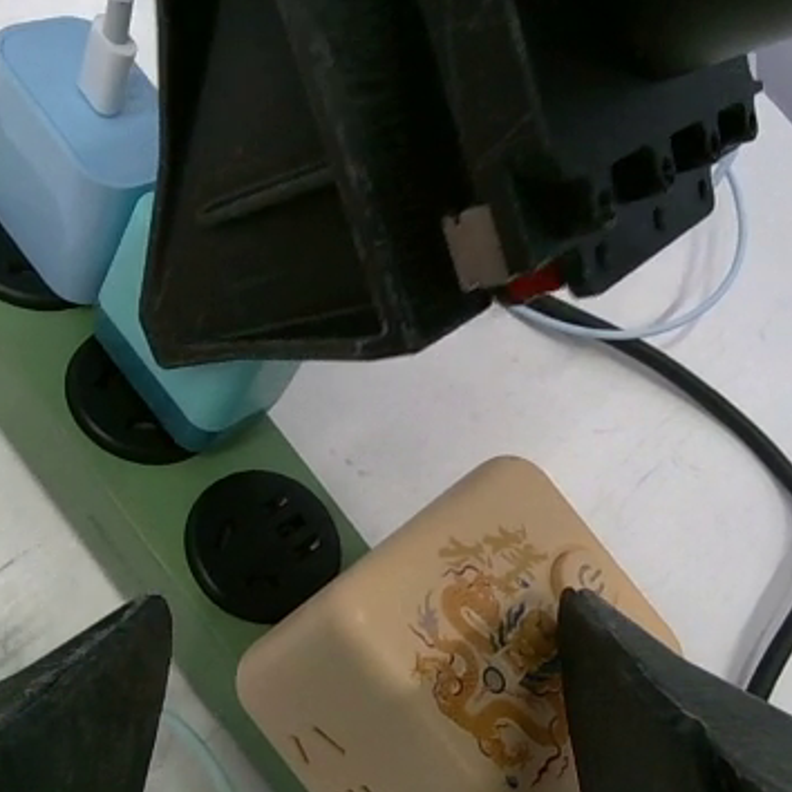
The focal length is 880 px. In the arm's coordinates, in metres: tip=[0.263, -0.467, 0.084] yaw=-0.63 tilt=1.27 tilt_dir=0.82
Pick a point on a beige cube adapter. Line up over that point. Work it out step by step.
Beige cube adapter: pixel (406, 690)
Spot straight below the gripper: (364, 612)
Gap right in the image ≈ 0.001 m
Gap up in the image ≈ -0.015 m
Image right, in the arm's axes = (cos(yaw), sin(yaw)) = (cos(-0.63), sin(-0.63)) = (0.808, -0.589)
Image up, in the arm's axes = (-sin(yaw), cos(yaw)) = (0.589, 0.808)
Move = gap right × image right + gap up × image up = 0.001 × (0.808, -0.589) + (-0.015) × (0.589, 0.808) = (-0.008, -0.013) m
New position = tip + move = (0.263, -0.467) + (-0.008, -0.013) = (0.255, -0.480) m
Length of the move = √((-0.008)² + (-0.013)²) = 0.015 m
Lined up already (within 0.02 m)? 0.015 < 0.02, so yes
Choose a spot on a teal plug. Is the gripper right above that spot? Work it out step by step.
Teal plug: pixel (202, 403)
Spot straight below the gripper: (364, 612)
Gap right in the image ≈ -0.027 m
Gap up in the image ≈ 0.047 m
Image right, in the arm's axes = (cos(yaw), sin(yaw)) = (cos(-0.63), sin(-0.63)) = (0.808, -0.589)
Image up, in the arm's axes = (-sin(yaw), cos(yaw)) = (0.589, 0.808)
Move = gap right × image right + gap up × image up = -0.027 × (0.808, -0.589) + 0.047 × (0.589, 0.808) = (0.006, 0.054) m
New position = tip + move = (0.263, -0.467) + (0.006, 0.054) = (0.269, -0.413) m
Length of the move = √(0.006² + 0.054²) = 0.054 m
Lined up (within 0.02 m)? 0.054 ≥ 0.02, so no
